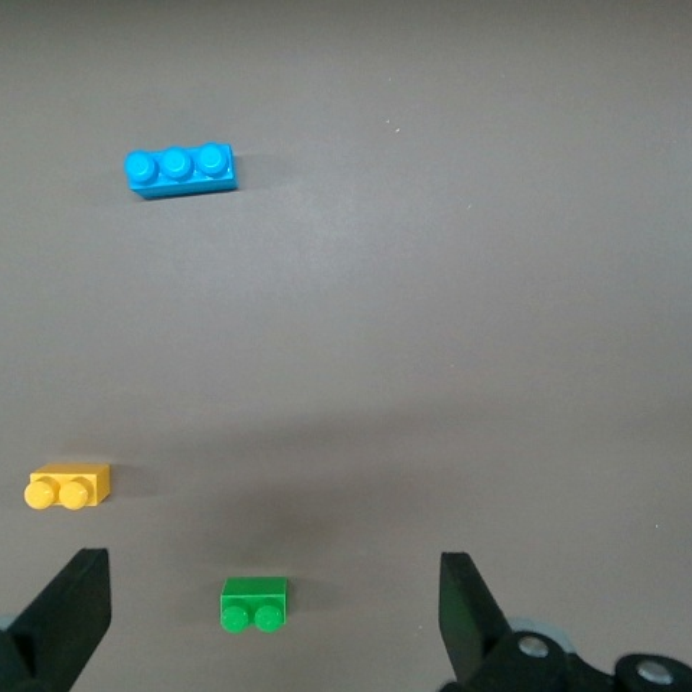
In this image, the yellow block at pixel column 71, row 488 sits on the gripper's left.
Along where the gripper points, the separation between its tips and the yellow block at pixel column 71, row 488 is 0.336 metres.
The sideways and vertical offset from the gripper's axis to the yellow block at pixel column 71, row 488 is 0.211 metres to the left and 0.091 metres down.
